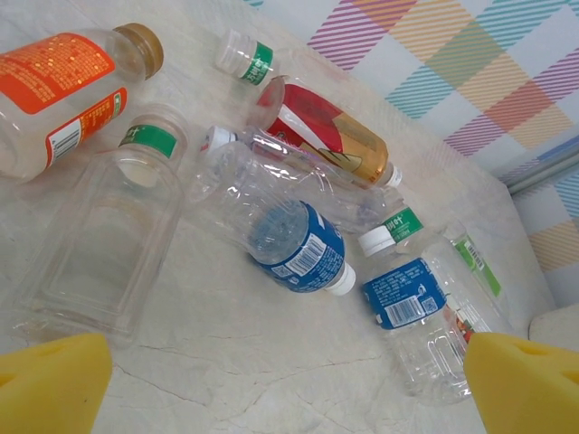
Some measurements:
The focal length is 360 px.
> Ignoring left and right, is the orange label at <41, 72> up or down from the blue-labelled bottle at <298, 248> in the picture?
Up
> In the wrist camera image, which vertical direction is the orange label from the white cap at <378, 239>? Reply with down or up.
Up
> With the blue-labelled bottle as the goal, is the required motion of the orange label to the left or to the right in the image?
Right
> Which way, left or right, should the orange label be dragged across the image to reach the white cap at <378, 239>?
Right
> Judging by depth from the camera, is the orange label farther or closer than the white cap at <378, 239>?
Closer
